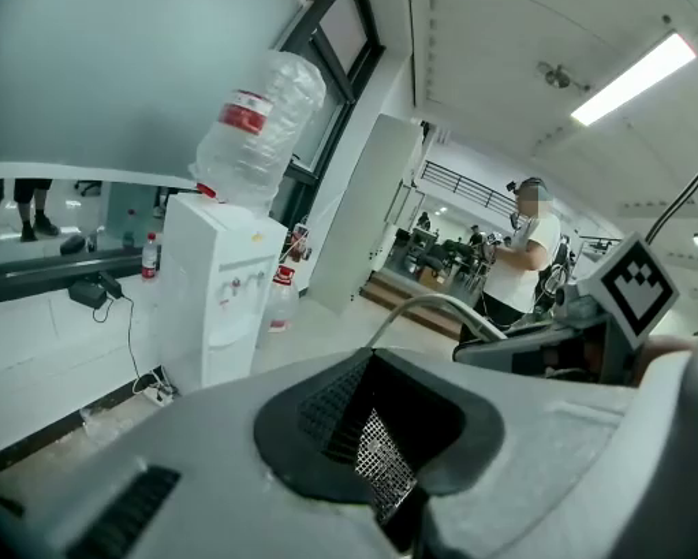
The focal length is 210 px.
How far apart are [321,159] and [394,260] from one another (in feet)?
8.671

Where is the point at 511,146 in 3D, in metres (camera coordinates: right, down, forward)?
(2.403, -1.909, 2.118)

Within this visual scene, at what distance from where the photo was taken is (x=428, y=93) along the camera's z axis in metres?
2.127

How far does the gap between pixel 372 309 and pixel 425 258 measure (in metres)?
1.444

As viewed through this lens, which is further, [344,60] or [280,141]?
[344,60]

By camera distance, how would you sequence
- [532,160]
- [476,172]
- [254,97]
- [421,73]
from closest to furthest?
[254,97], [421,73], [532,160], [476,172]

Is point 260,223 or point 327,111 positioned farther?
point 327,111

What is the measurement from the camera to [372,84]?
1.426 meters

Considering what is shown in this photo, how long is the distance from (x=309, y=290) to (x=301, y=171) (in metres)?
1.123

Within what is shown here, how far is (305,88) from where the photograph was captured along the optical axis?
1.388ft

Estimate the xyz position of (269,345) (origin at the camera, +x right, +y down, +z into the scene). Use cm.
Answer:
(-50.5, 42.5, 129.4)

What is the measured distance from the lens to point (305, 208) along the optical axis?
1872mm

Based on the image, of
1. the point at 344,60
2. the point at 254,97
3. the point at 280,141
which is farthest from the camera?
the point at 344,60

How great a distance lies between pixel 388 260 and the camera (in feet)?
12.527

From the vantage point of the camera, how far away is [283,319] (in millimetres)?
1221

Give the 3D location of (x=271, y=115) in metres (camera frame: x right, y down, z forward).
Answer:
(-0.218, -0.421, 0.430)

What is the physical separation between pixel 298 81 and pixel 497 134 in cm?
332.1

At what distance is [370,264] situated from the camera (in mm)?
2228

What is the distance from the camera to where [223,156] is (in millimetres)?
461

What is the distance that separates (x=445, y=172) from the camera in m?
5.042

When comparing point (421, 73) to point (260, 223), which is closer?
point (260, 223)

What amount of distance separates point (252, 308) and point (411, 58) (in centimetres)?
269.2

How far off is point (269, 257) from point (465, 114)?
344.0 cm
